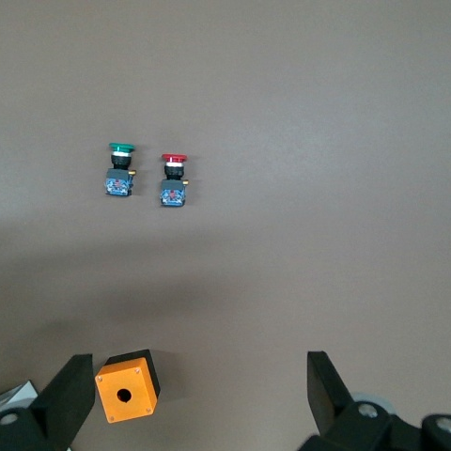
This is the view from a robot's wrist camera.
Q: How long is a straight line from the fingertips to the orange box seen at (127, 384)? (Unit: mm)
A: 443
